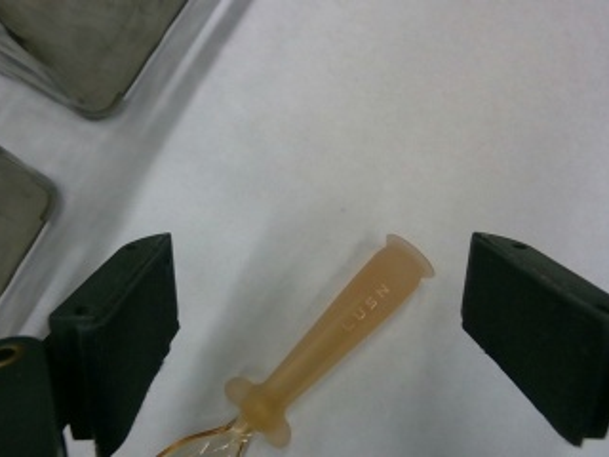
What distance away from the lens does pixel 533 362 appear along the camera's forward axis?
0.259 ft

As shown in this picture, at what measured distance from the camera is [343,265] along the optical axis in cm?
15.2

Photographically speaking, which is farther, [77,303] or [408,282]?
[408,282]

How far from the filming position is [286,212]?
154 mm

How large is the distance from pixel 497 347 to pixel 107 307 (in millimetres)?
77

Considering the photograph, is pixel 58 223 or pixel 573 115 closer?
pixel 58 223

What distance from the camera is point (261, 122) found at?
16.1cm

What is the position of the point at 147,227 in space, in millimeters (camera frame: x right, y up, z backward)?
(-57, 0, -148)

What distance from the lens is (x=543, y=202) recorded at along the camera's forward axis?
0.164 metres

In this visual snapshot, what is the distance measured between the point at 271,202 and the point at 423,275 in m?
0.062

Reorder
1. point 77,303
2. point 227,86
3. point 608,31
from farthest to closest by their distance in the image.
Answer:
point 608,31, point 227,86, point 77,303

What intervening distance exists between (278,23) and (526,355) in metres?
0.151

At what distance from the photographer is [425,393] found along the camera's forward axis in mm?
145

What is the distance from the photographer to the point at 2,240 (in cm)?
12.5

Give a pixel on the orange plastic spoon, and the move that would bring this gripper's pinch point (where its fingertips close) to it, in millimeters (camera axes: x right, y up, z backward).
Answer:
(341, 330), offset (7, -28, -27)

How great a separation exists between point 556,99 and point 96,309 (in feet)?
0.620

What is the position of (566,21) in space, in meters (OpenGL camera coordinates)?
(0.114, 0.090, -0.184)

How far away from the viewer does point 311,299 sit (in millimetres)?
148
